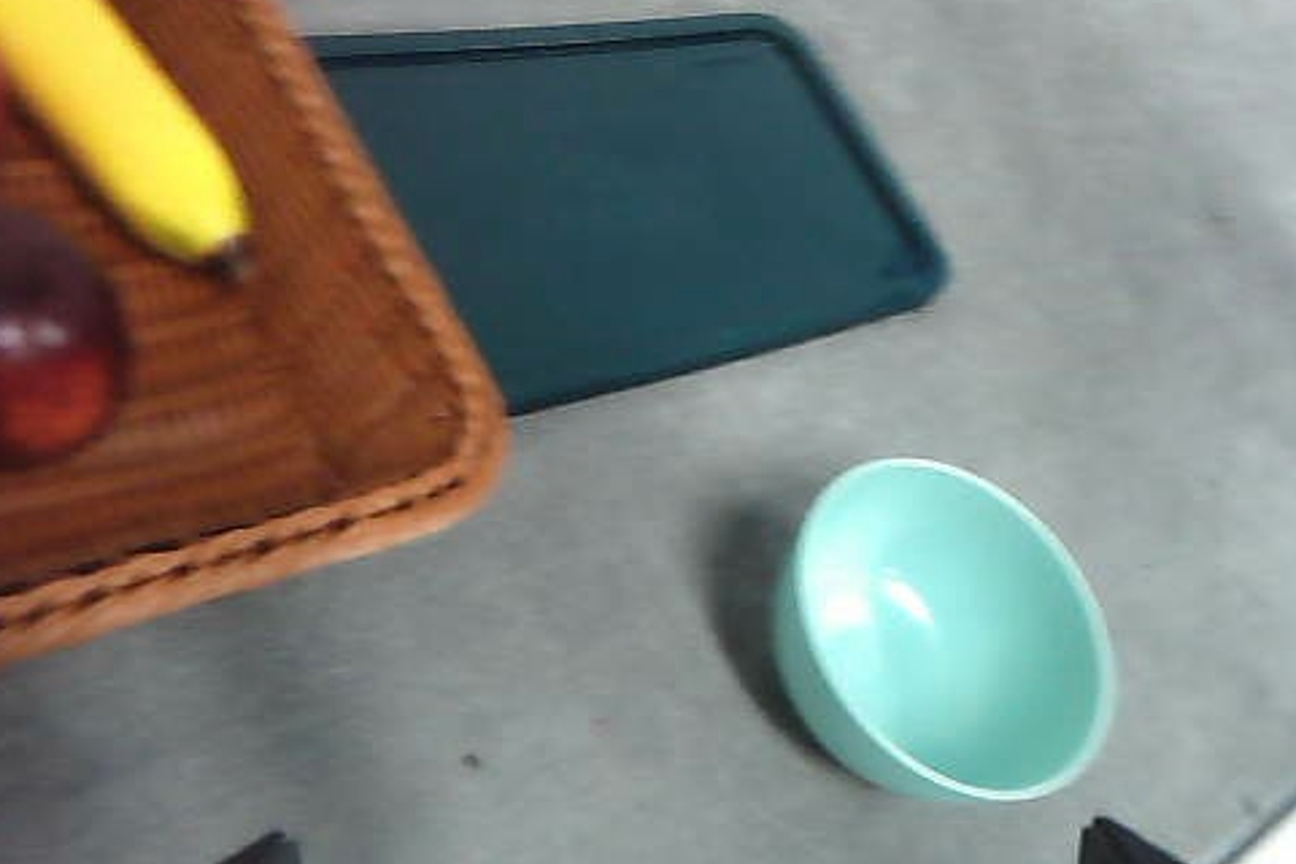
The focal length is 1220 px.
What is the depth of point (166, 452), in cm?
36.0
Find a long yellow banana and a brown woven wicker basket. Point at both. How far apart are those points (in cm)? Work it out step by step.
Long yellow banana: pixel (85, 71), depth ≈ 35.6 cm
Brown woven wicker basket: pixel (311, 422), depth ≈ 38.0 cm
Offset across the image ≈ 11.4 cm
Depth offset = 38.0 - 35.6 = 2.4 cm
Straight-line distance = sqrt(offset across the image^2 + depth offset^2) = sqrt(11.4^2 + 2.4^2) = 11.6 cm
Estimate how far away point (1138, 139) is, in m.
0.70
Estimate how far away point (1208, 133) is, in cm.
73.3
